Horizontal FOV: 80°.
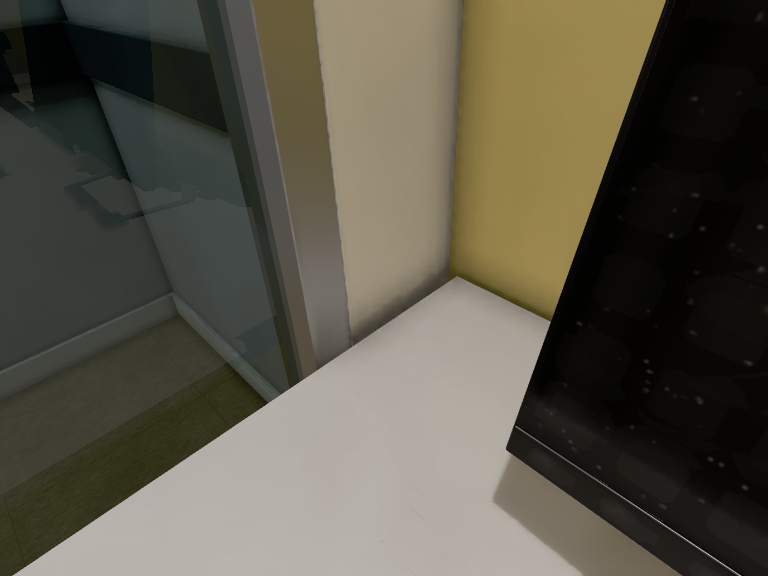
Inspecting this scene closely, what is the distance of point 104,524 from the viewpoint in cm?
30.8

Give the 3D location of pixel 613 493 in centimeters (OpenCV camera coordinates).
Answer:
(10.0, 9.0, 20.1)

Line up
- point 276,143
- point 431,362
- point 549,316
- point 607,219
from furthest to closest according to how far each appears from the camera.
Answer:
point 549,316 → point 431,362 → point 276,143 → point 607,219

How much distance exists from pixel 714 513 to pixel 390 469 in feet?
0.666

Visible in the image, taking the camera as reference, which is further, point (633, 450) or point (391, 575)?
point (391, 575)

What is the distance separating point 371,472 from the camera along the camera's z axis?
0.330 metres

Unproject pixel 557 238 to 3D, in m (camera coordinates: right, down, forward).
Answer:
(0.156, -0.045, 0.414)

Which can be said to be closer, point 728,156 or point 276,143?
point 728,156

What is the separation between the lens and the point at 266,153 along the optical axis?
1.074 ft

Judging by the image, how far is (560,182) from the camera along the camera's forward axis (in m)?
0.388

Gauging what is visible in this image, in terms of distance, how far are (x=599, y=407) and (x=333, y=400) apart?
23.4cm

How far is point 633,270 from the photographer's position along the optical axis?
0.178 m

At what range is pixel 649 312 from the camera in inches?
6.95

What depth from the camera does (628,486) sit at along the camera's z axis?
0.196 meters

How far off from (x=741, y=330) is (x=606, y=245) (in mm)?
53

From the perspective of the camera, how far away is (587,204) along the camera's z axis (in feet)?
1.243

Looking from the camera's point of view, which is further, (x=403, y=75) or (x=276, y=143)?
(x=403, y=75)

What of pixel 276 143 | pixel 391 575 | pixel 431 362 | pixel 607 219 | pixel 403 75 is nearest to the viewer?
pixel 607 219

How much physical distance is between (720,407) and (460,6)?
0.354 m

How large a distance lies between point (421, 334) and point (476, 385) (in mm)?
79

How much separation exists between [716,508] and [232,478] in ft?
0.943

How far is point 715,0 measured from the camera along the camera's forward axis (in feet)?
0.475

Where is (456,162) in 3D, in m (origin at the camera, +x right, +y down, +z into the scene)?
(0.072, -0.125, 0.459)
